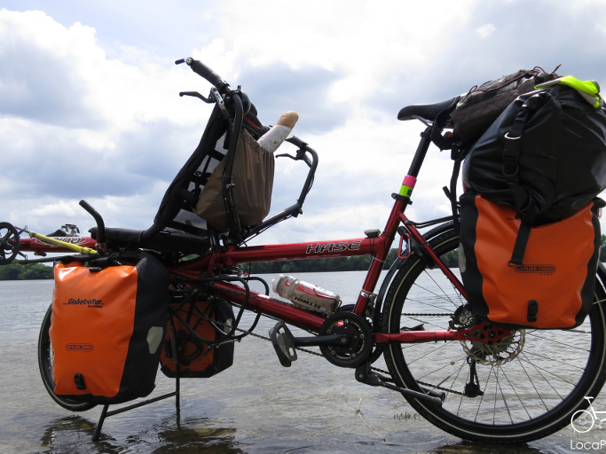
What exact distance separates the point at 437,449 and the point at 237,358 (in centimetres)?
299

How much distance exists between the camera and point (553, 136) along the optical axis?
204 centimetres

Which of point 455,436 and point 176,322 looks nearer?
point 455,436

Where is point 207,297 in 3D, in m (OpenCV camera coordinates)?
(-0.64, 0.47, 3.13)

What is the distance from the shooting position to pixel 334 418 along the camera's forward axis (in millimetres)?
2958

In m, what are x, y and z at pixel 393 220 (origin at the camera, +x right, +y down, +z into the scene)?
(0.55, -0.04, 2.85)

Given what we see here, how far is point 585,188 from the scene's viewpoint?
2.08 meters

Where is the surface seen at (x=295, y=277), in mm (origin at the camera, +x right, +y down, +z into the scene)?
(-53, 327, 3061)

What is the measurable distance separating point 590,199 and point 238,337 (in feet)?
6.84

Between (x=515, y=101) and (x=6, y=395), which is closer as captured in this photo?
(x=515, y=101)

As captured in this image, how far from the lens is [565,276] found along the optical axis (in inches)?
85.0

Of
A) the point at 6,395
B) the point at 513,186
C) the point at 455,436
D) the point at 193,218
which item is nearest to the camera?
the point at 513,186

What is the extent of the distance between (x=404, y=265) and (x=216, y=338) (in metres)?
1.44

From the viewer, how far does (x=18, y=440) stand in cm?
284

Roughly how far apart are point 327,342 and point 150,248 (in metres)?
1.33

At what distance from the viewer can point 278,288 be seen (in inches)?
119

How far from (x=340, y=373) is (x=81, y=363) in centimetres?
227

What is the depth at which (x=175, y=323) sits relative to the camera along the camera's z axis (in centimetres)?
334

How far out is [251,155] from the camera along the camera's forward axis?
294 centimetres

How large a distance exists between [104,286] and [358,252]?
4.88ft

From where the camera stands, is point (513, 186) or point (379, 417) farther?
point (379, 417)

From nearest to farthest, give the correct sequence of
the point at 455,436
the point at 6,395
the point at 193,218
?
the point at 455,436, the point at 193,218, the point at 6,395

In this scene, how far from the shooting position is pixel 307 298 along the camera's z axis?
117 inches
